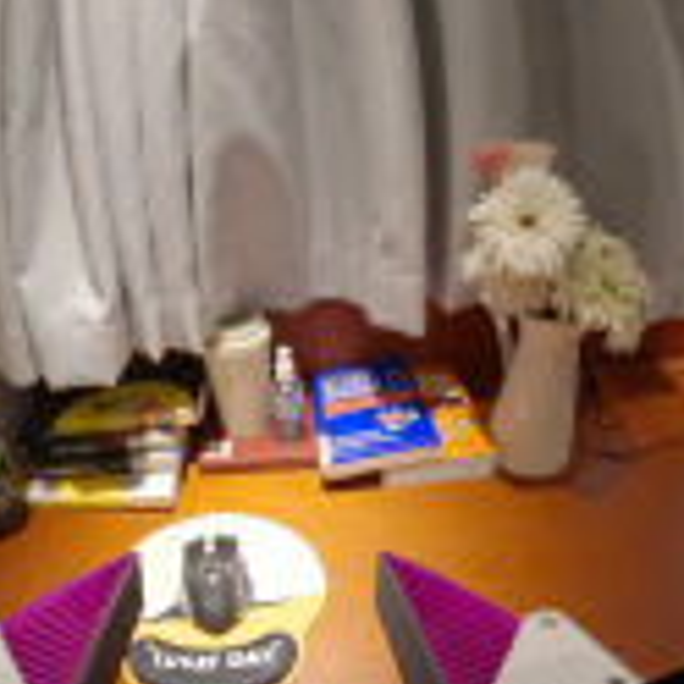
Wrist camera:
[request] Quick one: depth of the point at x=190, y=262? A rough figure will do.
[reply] Approx. 48 cm
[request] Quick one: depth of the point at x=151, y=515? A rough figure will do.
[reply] Approx. 53 cm
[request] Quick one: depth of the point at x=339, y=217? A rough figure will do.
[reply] Approx. 62 cm
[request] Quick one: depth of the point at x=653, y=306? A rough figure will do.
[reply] Approx. 45 cm
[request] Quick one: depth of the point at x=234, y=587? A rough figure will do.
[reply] Approx. 41 cm
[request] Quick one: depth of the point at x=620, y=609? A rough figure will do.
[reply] Approx. 39 cm
